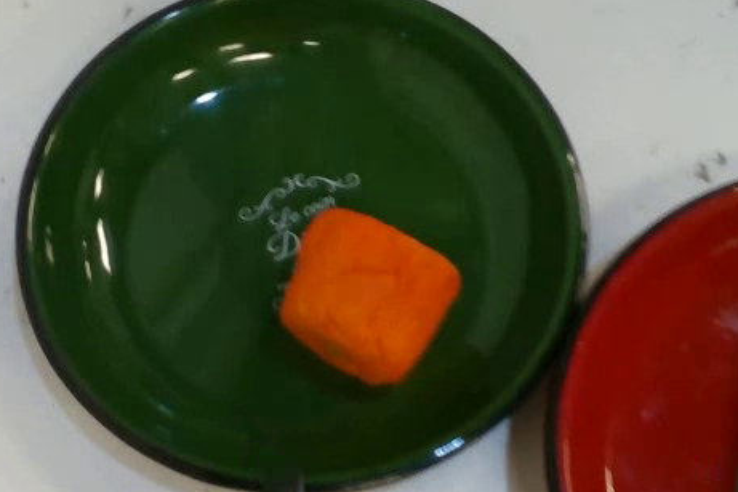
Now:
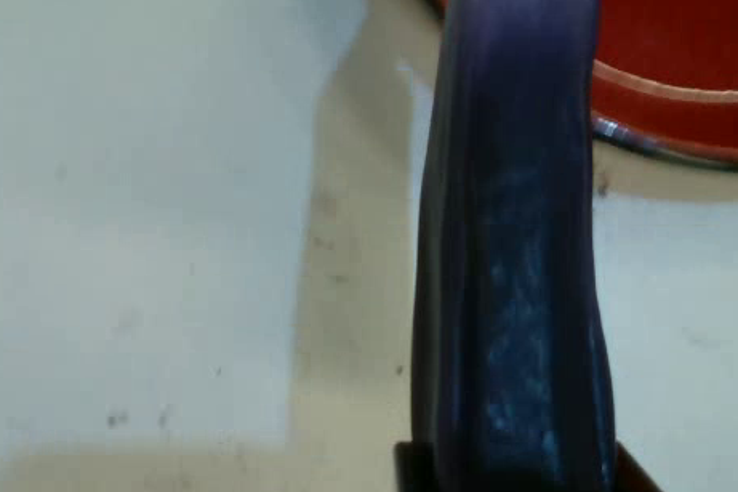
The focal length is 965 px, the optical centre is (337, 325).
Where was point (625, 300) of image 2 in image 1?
out of view
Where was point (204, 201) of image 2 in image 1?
out of view
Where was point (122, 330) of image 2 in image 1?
out of view
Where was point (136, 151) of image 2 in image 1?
out of view
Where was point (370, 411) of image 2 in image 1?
out of view
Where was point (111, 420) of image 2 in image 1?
out of view
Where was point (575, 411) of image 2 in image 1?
out of view
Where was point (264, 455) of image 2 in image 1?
out of view
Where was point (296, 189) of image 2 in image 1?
out of view
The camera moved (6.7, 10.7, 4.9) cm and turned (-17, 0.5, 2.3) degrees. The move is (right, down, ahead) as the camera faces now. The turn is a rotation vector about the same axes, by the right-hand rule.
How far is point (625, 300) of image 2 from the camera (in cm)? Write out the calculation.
Same point in image 1: out of view, so can't triangulate
Depth by eye: about 32.1 cm
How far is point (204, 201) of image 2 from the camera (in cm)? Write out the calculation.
Same point in image 1: out of view, so can't triangulate
Depth by eye: about 32.1 cm
